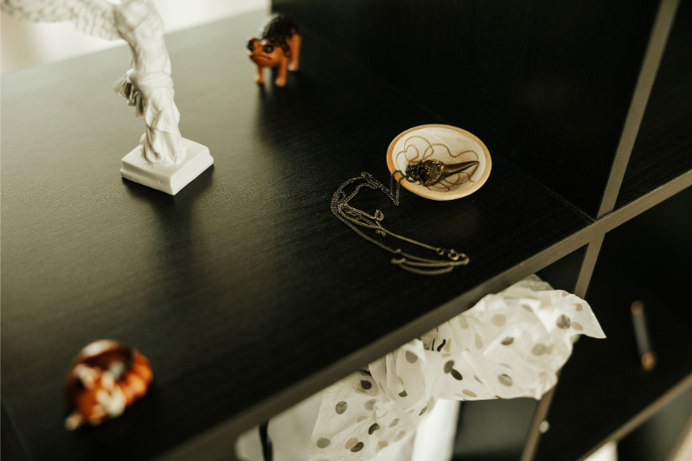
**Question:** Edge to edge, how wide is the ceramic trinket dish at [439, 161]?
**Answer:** Around 8.6 centimetres across.

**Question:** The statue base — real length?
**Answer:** Roughly 7.5 centimetres at its longest.

